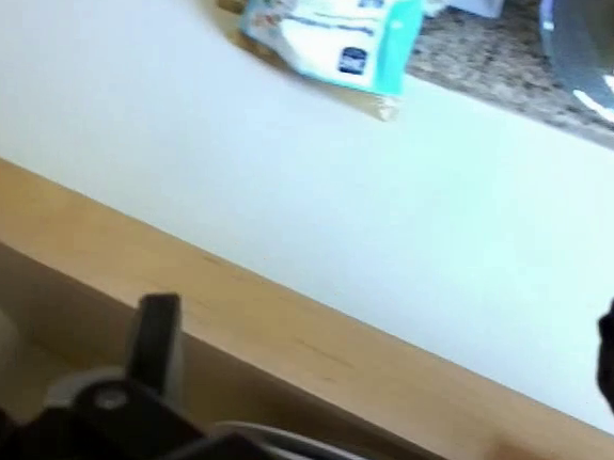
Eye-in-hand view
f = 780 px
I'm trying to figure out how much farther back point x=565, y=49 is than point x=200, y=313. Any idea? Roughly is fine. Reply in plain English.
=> Seen from the camera, point x=565, y=49 lies further off than point x=200, y=313 by about 326 millimeters.
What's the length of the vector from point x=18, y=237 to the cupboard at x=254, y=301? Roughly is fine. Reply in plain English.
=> Point x=18, y=237 and the cupboard at x=254, y=301 sit about 129 millimeters from each other.
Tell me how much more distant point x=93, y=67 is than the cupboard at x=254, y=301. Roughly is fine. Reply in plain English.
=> The depth of point x=93, y=67 minus the depth of the cupboard at x=254, y=301 comes out to 467 millimeters.
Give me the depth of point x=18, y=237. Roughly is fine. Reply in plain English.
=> Point x=18, y=237 is at a depth of 394 millimeters.
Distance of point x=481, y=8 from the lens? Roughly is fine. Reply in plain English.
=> Relative to the camera, point x=481, y=8 sits at a depth of 791 millimeters.
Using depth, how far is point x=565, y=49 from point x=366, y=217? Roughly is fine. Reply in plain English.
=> In the real scene, point x=565, y=49 and point x=366, y=217 are separated by 227 millimeters, point to point.
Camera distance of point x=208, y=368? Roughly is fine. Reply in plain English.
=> In camera coordinates, point x=208, y=368 has a depth of 404 millimeters.
